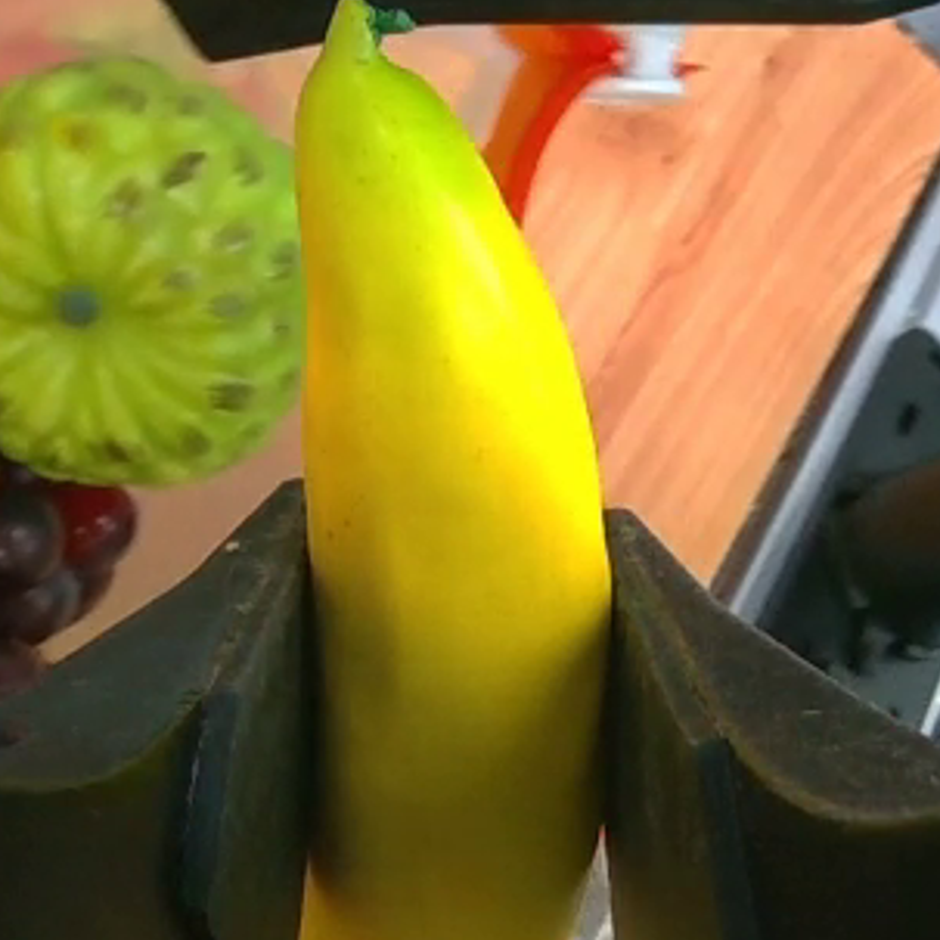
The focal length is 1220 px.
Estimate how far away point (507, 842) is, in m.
0.114
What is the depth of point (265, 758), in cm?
9.9
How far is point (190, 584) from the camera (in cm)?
11.2
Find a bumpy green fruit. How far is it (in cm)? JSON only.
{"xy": [94, 280], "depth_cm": 19.3}
